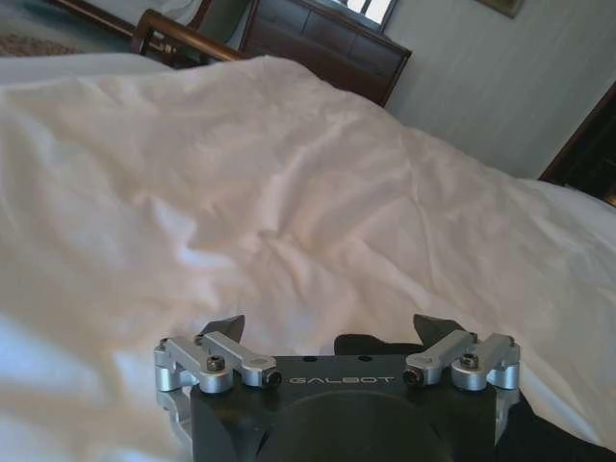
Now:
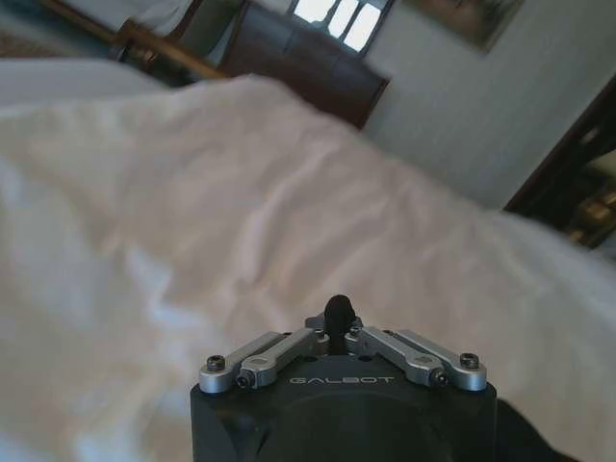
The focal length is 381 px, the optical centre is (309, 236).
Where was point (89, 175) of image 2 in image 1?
[116, 139]
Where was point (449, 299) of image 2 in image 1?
[476, 255]
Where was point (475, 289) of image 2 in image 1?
[505, 247]
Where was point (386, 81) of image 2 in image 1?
[408, 53]
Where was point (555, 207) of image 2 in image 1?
[594, 175]
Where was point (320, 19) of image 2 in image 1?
out of view
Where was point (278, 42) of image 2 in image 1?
[295, 23]
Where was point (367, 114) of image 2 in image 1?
[389, 89]
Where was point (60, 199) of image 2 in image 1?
[89, 158]
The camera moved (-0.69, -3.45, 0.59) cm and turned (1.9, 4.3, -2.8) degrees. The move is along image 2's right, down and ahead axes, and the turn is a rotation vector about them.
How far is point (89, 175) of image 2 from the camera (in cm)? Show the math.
Same point in image 1: (116, 139)
Lens distortion: small
Corrected for the turn = (116, 139) rotated by (-1.9, -4.3, 2.8) degrees = (85, 138)
Disparity in y = 138 − 175 = -37 px
Pixels from centre = 138 − 236 = -98 px
Depth = (focal length × move down − pixels from centre × move ahead) / disparity = (381 × (-3.45) − (-98) × 0.59) / (-37) = (-1314.45 − (-57.82)) / (-37) = -1256.63 / (-37) = 34.0 cm
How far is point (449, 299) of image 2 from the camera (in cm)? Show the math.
Same point in image 1: (476, 255)
Lens distortion: small
Corrected for the turn = (476, 255) rotated by (-1.9, -4.3, 2.8) degrees = (442, 274)
Disparity in y = 274 − 299 = -25 px
Pixels from centre = 274 − 236 = 38 px
Depth = (focal length × move down − pixels from centre × move ahead) / disparity = (381 × (-3.45) − 38 × 0.59) / (-25) = (-1314.45 − 22.42) / (-25) = -1336.87 / (-25) = 53.5 cm
